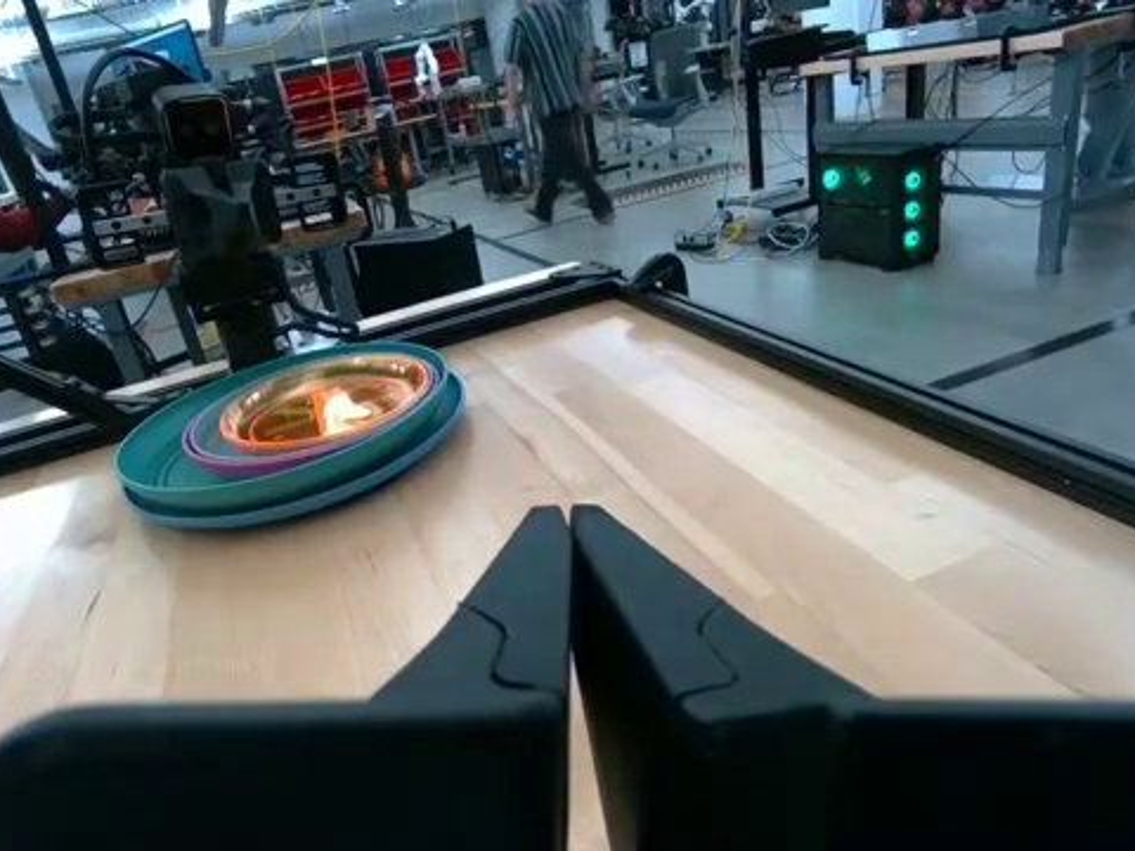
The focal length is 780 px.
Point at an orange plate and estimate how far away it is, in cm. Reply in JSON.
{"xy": [329, 400], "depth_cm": 61.5}
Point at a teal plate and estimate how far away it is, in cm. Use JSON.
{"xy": [150, 450], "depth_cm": 57.8}
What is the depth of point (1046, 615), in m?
0.304
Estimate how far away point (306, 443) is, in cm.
51.0
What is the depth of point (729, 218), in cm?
372.1
